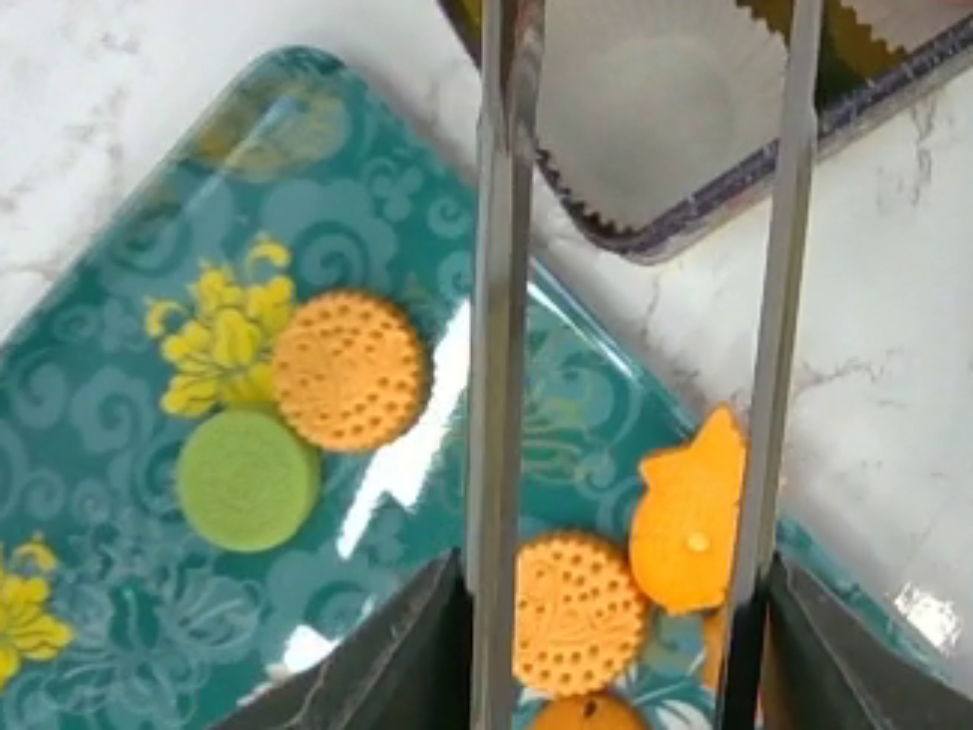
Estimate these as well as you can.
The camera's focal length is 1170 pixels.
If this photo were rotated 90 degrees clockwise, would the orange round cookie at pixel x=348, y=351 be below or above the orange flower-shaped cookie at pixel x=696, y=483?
above
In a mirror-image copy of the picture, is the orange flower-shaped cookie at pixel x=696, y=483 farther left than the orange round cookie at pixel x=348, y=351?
yes
